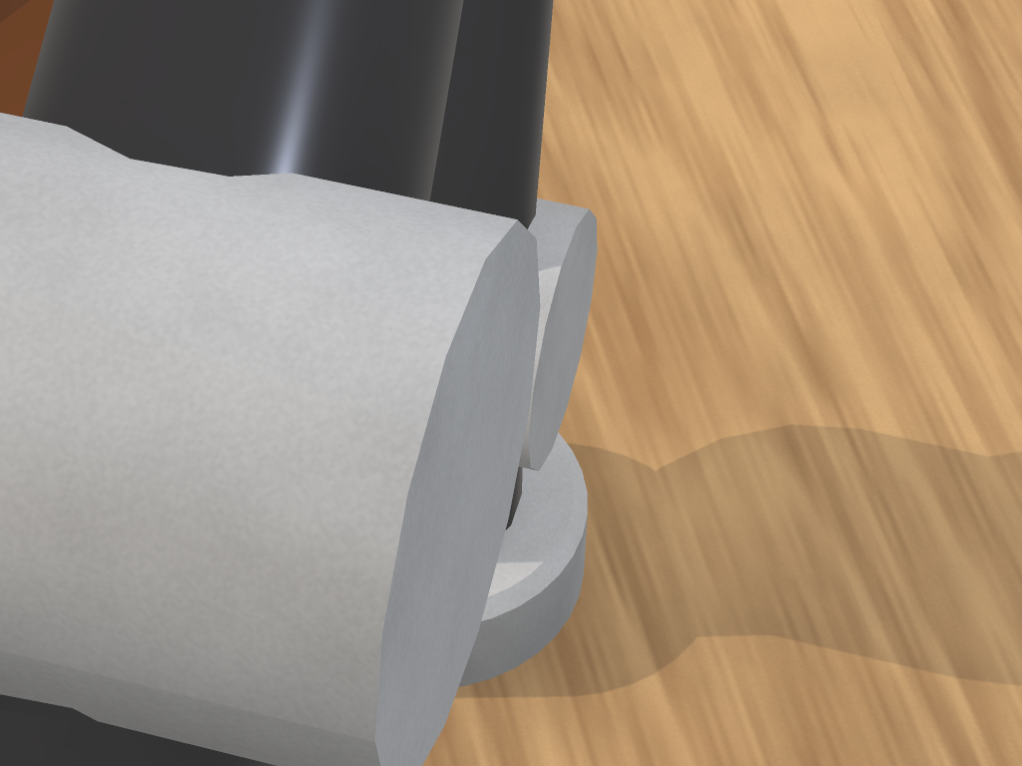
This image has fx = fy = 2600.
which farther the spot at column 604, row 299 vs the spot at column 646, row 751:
the spot at column 604, row 299
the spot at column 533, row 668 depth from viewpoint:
0.707 m
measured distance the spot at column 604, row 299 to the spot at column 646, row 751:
0.166 m
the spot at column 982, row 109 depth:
0.863 m
